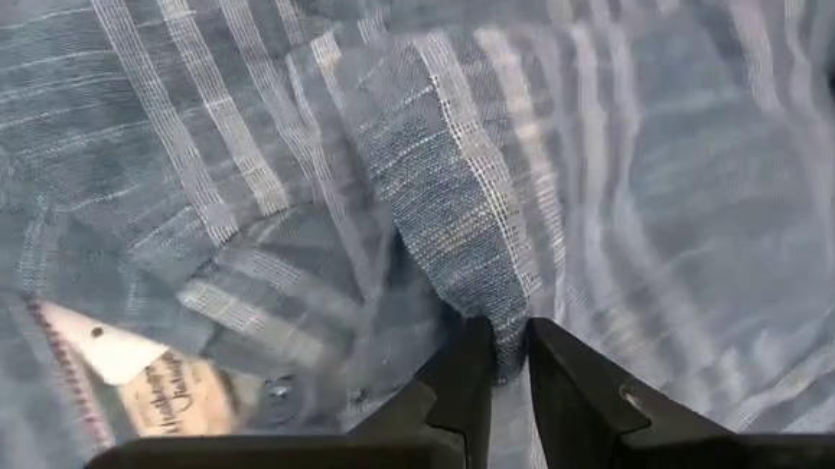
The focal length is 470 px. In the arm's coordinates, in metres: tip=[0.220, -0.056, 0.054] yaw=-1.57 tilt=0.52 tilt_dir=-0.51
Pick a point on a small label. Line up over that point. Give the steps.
Small label: pixel (175, 397)
Going straight down, the gripper lands at: (508, 341)
Offset right in the picture ≈ -0.087 m
Offset up in the picture ≈ -0.020 m
Picture right, in the arm's axes = (cos(yaw), sin(yaw)) = (cos(-1.57), sin(-1.57)) = (0.001, -1.000)
Picture up, in the arm's axes = (-sin(yaw), cos(yaw)) = (1.000, 0.001)
Move = offset right · picture right + offset up · picture up = -0.087 · (0.001, -1.000) + (-0.020) · (1.000, 0.001) = (-0.020, 0.087) m
Target = tip + move = (0.220, -0.056) + (-0.020, 0.087) = (0.200, 0.031) m
Distance to move = √((-0.020)² + 0.087²) = 0.089 m
Lined up before the move (within 0.02 m)? 0.089 ≥ 0.02, so no
